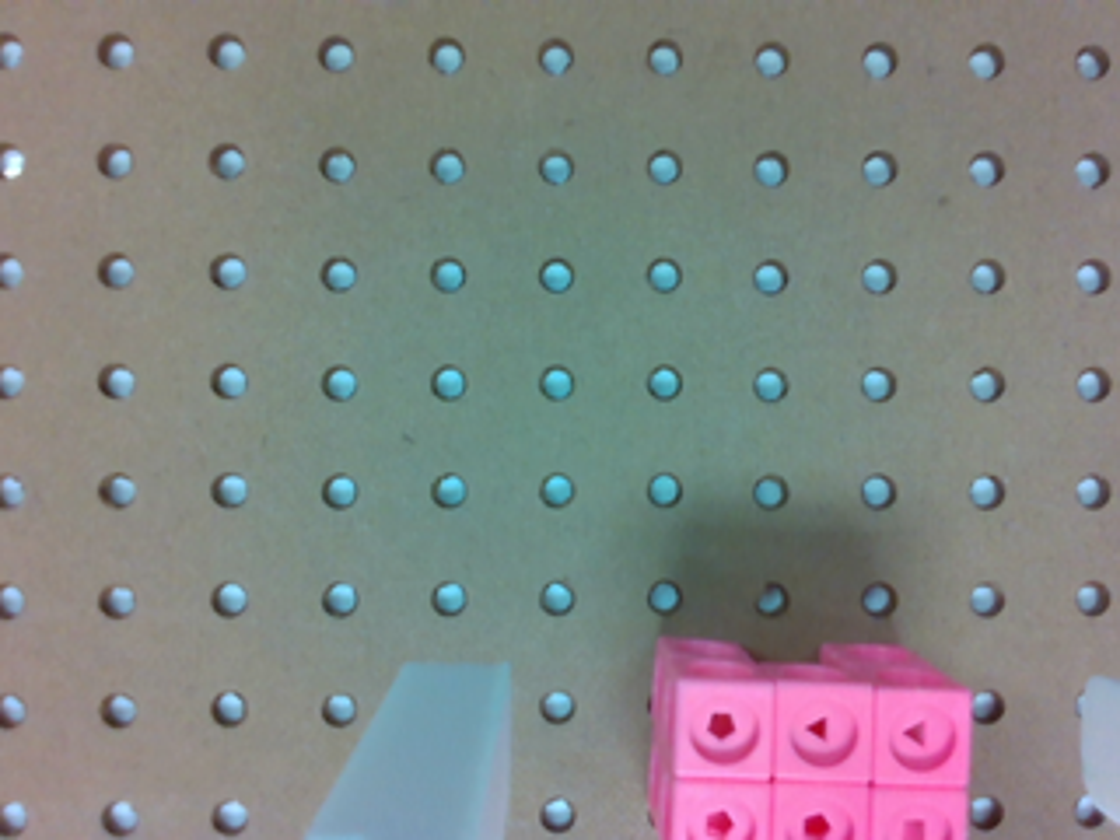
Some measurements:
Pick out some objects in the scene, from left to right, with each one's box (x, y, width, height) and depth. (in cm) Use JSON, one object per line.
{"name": "pink plastic cube block", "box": [654, 658, 120, 122], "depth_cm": 22.2}
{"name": "pink plastic cube block", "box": [774, 665, 101, 119], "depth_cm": 21.5}
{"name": "pink plastic cube block", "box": [872, 668, 101, 120], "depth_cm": 21.5}

